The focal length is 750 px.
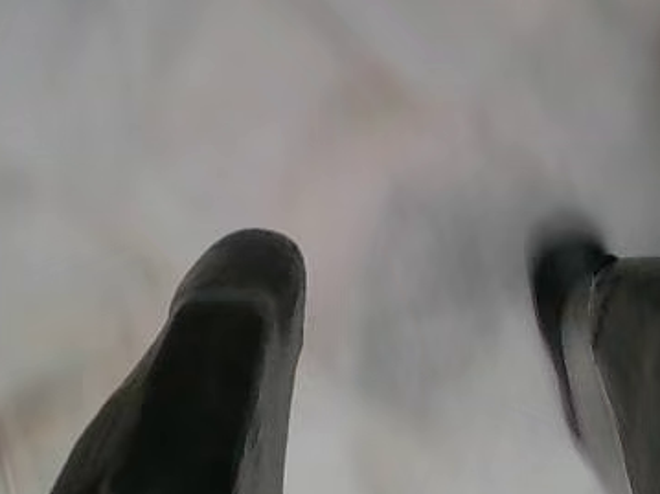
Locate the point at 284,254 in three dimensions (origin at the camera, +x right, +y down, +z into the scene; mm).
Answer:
(-6, 1, 93)

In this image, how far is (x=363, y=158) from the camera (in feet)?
2.060

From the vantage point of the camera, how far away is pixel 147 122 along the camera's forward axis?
2.366 feet

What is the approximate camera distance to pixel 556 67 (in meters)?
0.598

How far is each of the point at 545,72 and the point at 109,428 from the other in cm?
59.2

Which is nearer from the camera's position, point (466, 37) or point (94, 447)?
point (94, 447)

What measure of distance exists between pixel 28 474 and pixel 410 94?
19.48 inches

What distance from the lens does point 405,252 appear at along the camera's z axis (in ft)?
2.062

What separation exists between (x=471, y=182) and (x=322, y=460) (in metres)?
0.269

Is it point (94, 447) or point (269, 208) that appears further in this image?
point (269, 208)

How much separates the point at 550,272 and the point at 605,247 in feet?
0.168

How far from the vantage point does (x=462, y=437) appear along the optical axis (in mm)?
632

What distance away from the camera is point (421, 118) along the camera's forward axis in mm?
618

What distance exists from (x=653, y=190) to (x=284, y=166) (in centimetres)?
31.2

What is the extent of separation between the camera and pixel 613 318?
0.093 metres

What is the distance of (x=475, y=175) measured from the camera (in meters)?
0.615

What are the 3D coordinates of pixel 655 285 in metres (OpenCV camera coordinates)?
(0.038, 0.005, 0.085)

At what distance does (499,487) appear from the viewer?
2.063 feet

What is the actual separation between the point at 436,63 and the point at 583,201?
0.168 metres

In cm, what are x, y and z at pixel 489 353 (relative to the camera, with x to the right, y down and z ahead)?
(13.5, 9.0, 62.4)
